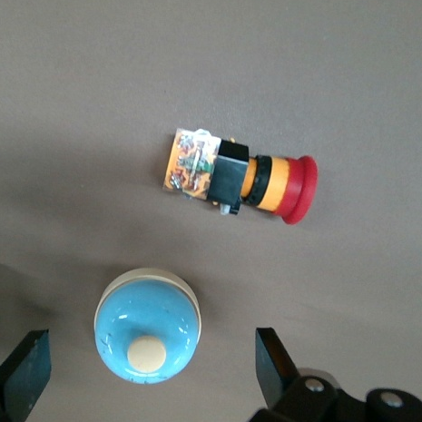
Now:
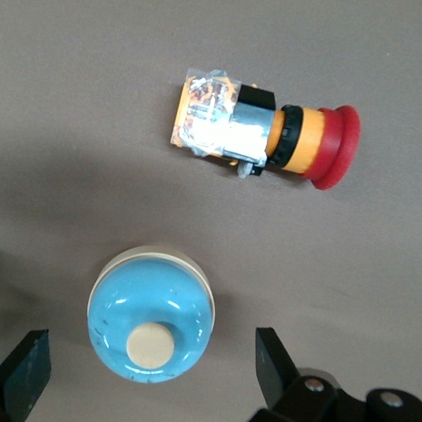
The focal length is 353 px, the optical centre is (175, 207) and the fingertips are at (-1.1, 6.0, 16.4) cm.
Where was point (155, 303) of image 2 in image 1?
[150, 319]
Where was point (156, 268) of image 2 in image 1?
[151, 289]
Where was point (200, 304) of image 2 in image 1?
[187, 318]
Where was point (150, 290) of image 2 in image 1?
[146, 308]
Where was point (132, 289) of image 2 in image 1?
[131, 306]
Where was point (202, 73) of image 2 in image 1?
[189, 133]
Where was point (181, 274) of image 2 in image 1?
[172, 294]
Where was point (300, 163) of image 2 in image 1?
[271, 203]
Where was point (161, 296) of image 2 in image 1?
[155, 313]
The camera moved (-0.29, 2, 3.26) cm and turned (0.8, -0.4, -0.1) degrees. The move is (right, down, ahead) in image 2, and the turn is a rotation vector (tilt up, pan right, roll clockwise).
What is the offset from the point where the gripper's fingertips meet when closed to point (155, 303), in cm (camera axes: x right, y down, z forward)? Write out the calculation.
In image 1: (150, 319)
Lens distortion: small
Without the rotation = (150, 319) rotated by (-0.8, 0.4, 0.1) degrees = (152, 324)
Parallax in y = 324 − 303 = 21 px
Pixels from centre = 324 − 207 = 117 px
Depth = (focal length × move down − pixels from centre × move ahead) ÷ parallax = (353 × 2 − 117 × 3.26) ÷ 21 = (706 − 381.42) ÷ 21 = 324.58 ÷ 21 = 15.5 cm
Right of the camera = (x − centre x) × depth ÷ focal length = (155 − 175) × 15.5 ÷ 353 = -0.9 cm
Down from the camera = (y − centre y) × depth ÷ focal length = (303 − 207) × 15.5 ÷ 353 = 4.2 cm
Offset = (right, down, depth) − fingertips = (-0.9, 4.2, 15.5) − (-1.1, 6.0, 16.4) = (0.2, -1.8, -0.9) cm
Between the fingers? maybe
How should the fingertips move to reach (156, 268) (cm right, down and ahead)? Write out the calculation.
In image 1: (151, 289)
Lens distortion: small
Without the rotation = (151, 289) rotated by (-0.8, 0.4, 0.1) degrees = (153, 294)
Parallax in y = 294 − 268 = 26 px
Pixels from centre = 294 − 207 = 87 px
Depth = (focal length × move down − pixels from centre × move ahead) ÷ parallax = (353 × 2 − 87 × 3.26) ÷ 26 = (706 − 283.62) ÷ 26 = 422.38 ÷ 26 = 16.2 cm
Right of the camera = (x − centre x) × depth ÷ focal length = (156 − 175) × 16.2 ÷ 353 = -0.9 cm
Down from the camera = (y − centre y) × depth ÷ focal length = (268 − 207) × 16.2 ÷ 353 = 2.8 cm
Offset = (right, down, depth) − fingertips = (-0.9, 2.8, 16.2) − (-1.1, 6.0, 16.4) = (0.2, -3.2, -0.2) cm
Between the fingers? no
